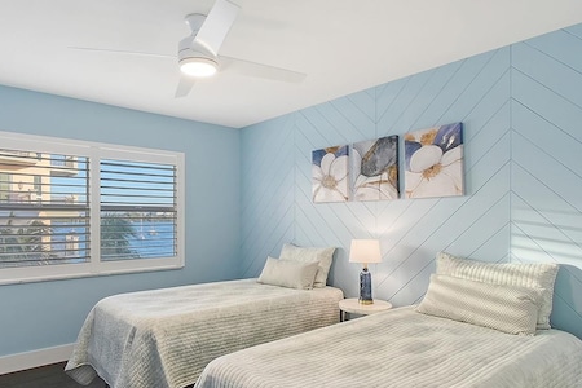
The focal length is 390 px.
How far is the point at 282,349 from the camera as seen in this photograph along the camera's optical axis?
1872 millimetres

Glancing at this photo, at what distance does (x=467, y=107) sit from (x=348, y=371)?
2198 millimetres

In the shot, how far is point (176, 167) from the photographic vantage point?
4264 millimetres

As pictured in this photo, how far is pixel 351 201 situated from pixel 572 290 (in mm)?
1711

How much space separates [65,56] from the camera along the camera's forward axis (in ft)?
8.60

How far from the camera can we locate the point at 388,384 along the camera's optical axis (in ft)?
5.10

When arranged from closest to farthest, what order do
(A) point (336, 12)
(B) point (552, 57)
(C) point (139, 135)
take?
(A) point (336, 12), (B) point (552, 57), (C) point (139, 135)

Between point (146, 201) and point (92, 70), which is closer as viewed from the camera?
point (92, 70)

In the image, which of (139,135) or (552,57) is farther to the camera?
(139,135)

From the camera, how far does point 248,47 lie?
8.67ft

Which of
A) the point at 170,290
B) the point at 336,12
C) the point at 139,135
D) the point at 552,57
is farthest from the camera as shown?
the point at 139,135

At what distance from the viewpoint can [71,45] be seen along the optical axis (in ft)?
8.12

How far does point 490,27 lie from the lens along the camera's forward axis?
261cm

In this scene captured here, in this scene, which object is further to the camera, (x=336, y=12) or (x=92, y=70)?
(x=92, y=70)

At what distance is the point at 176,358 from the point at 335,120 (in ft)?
8.55

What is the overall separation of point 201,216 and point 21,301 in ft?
6.51

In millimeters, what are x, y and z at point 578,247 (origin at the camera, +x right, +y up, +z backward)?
(1686, -327, -2543)

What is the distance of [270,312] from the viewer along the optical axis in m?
2.88

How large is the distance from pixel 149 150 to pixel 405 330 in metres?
3.03

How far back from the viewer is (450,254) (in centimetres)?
305

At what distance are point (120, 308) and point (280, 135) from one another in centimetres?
258

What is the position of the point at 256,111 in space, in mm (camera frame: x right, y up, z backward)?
(-385, 871, -4216)

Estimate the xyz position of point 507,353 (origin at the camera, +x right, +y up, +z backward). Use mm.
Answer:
(1016, -764, -1966)
